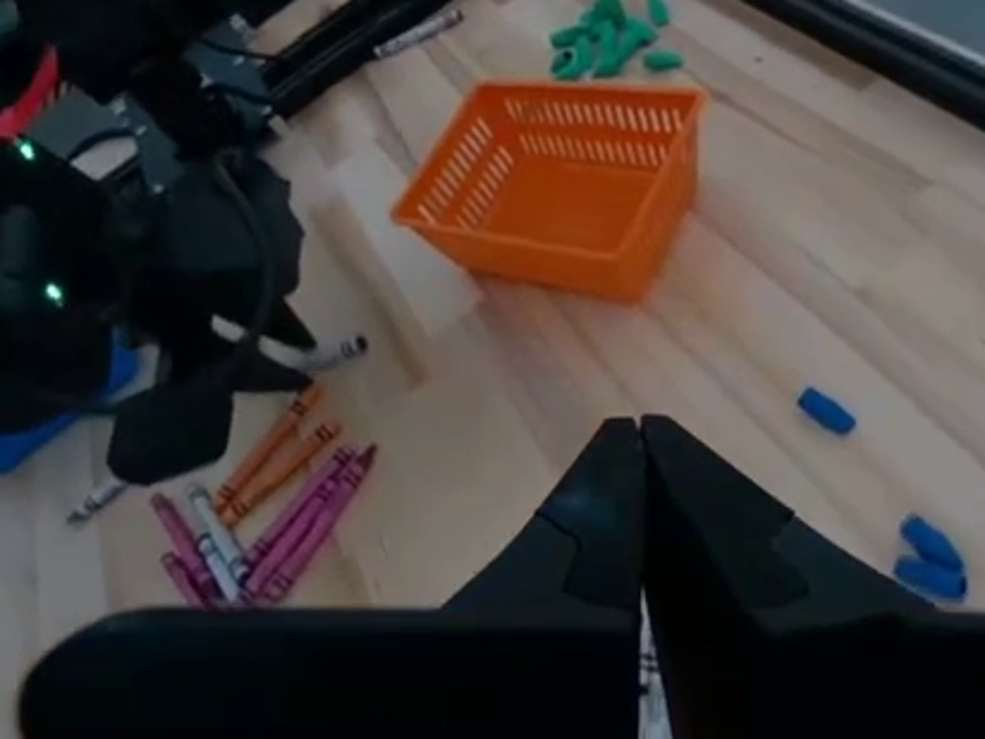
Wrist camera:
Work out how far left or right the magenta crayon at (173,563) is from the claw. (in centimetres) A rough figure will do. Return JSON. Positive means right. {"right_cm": -22}
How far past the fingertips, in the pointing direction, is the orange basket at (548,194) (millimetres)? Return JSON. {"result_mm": 377}
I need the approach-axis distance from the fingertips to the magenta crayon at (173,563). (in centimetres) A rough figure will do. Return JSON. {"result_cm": 25}
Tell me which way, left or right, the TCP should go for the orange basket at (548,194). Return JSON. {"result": "left"}
